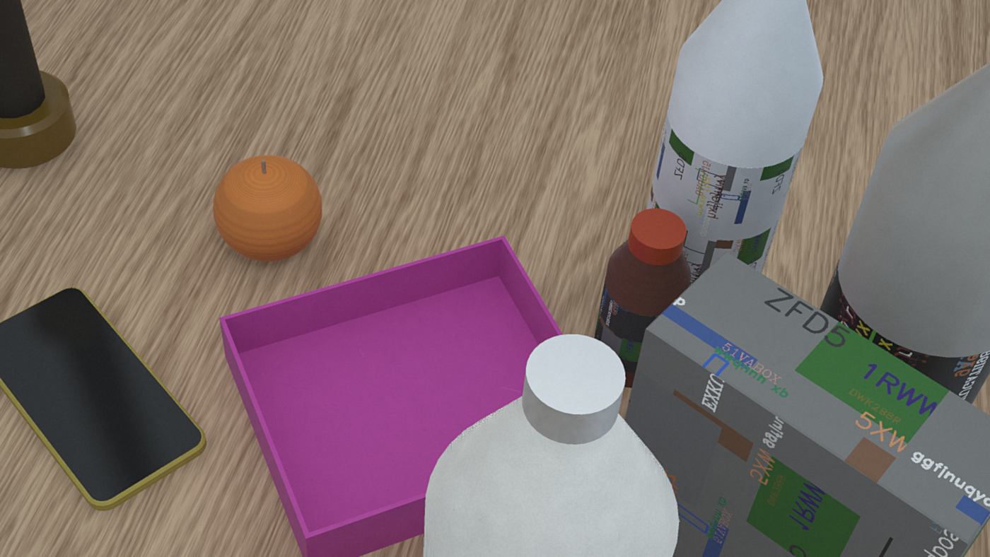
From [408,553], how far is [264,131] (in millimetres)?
340

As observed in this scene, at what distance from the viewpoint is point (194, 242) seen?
32.96 inches

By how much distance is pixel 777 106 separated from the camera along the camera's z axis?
0.665 m

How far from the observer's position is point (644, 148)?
91.8cm

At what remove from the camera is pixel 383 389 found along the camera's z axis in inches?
30.23

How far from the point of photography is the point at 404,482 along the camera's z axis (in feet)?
2.387

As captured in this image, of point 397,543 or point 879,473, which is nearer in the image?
point 879,473

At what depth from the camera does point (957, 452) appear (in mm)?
513

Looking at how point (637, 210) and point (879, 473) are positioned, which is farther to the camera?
point (637, 210)

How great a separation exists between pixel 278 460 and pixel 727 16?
0.324m

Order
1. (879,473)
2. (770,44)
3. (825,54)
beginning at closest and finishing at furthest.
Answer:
1. (879,473)
2. (770,44)
3. (825,54)

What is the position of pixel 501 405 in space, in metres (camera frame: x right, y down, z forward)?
(0.003, 0.074, 0.765)

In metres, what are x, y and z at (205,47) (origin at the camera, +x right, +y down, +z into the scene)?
(-0.211, -0.168, 0.961)

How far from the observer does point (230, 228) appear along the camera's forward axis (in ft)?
2.605

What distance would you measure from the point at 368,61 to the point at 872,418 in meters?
0.545

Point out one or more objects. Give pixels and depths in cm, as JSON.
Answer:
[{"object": "tray", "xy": [381, 386], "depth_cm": 76.9}, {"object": "phone", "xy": [93, 399], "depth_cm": 74.5}]

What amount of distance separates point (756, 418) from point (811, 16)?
578 millimetres

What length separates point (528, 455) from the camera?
410 mm
